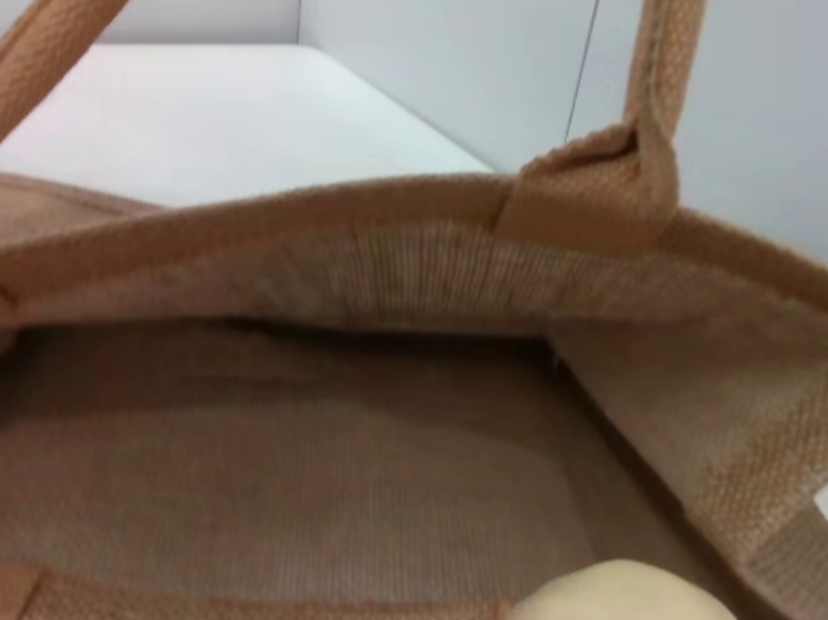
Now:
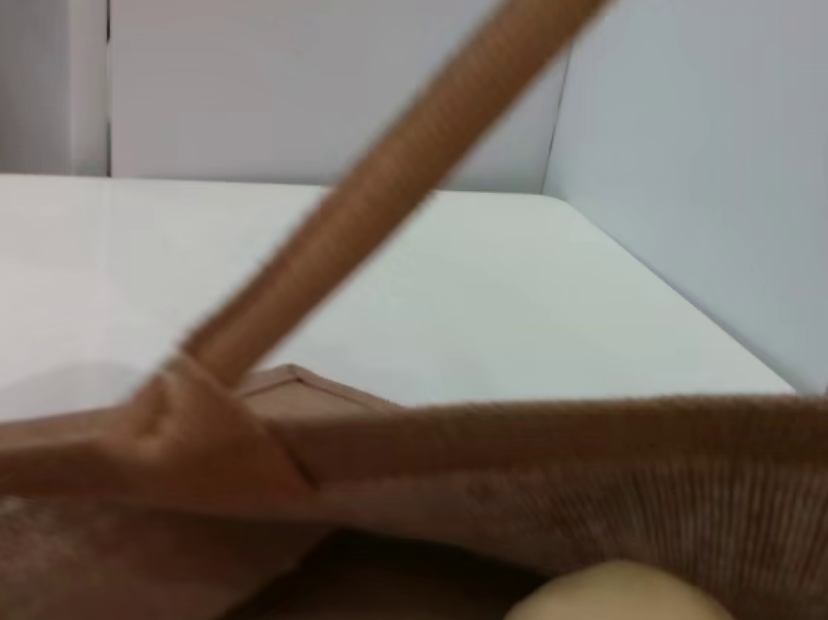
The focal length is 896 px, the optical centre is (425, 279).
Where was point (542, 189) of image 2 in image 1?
[297, 38]
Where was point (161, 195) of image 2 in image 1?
out of view
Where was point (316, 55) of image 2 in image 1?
out of view
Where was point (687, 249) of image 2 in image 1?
[432, 79]
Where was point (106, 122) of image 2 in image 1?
out of view
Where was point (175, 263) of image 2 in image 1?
out of view
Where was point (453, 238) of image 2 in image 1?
[200, 86]
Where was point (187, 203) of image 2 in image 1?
out of view
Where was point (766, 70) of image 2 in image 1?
out of view
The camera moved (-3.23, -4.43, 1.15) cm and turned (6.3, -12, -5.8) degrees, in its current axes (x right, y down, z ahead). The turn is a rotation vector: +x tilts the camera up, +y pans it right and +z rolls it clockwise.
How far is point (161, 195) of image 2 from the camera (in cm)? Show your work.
Match in image 1: out of view, so can't triangulate
Depth ≈ 66.9 cm
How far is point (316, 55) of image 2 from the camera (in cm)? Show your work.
Match in image 1: out of view, so can't triangulate
Depth ≈ 71.9 cm
